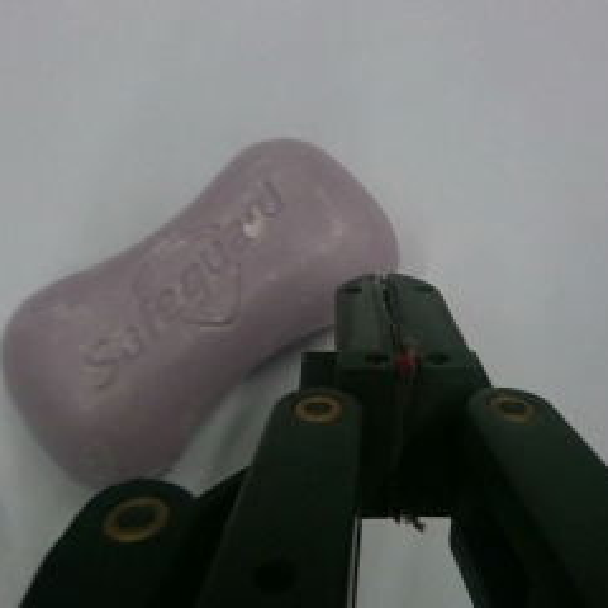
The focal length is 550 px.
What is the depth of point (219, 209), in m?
0.127
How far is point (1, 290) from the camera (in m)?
0.152
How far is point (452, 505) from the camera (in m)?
0.081
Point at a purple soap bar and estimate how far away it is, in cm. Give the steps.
Position in the image: (135, 338)
Endpoints: (33, 427), (370, 197)
Size in the image = √((370 - 33)² + (427 - 197)²) = 408 px
Physical size ≈ 9.1 cm
Depth = focal length × physical size / size in the image = 550 × 9.1 / 408 = 12.3 cm
